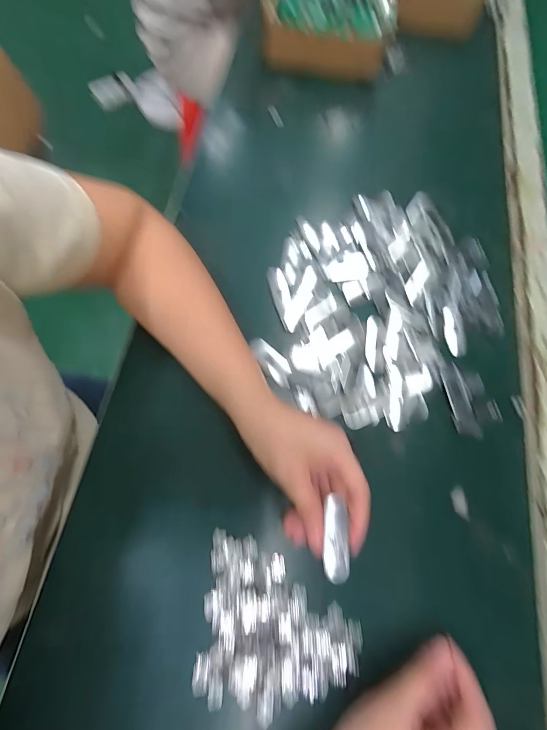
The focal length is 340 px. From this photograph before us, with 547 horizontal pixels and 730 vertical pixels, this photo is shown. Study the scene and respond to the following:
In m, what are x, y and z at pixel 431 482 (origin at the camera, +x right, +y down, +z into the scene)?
(0.143, 0.107, 0.313)

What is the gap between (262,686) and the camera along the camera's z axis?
0.254 m

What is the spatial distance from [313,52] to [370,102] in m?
0.126

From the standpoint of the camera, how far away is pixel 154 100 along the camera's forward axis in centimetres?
137.1

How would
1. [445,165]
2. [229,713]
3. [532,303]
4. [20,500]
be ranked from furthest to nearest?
[445,165] > [532,303] > [229,713] > [20,500]

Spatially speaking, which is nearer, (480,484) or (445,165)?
(480,484)

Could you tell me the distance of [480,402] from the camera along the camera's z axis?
33.5 cm

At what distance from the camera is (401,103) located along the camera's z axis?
616 mm

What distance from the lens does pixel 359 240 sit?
1.297 ft

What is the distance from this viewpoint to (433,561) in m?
0.294

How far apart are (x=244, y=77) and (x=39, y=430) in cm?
64.0

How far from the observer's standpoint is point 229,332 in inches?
12.23

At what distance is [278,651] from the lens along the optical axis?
0.261 meters

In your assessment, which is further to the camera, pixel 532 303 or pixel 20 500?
pixel 532 303

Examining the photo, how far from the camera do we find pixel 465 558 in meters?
0.291

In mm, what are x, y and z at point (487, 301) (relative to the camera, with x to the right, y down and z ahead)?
(235, -70, 377)

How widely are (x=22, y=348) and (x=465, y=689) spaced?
1.261 feet

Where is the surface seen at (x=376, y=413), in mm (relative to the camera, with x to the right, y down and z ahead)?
(99, 46, 329)

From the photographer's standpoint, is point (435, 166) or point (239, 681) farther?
point (435, 166)

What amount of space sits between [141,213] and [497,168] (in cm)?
66.9

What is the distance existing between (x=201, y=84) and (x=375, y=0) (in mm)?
467

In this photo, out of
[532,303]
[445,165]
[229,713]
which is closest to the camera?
[229,713]

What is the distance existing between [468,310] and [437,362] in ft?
0.243
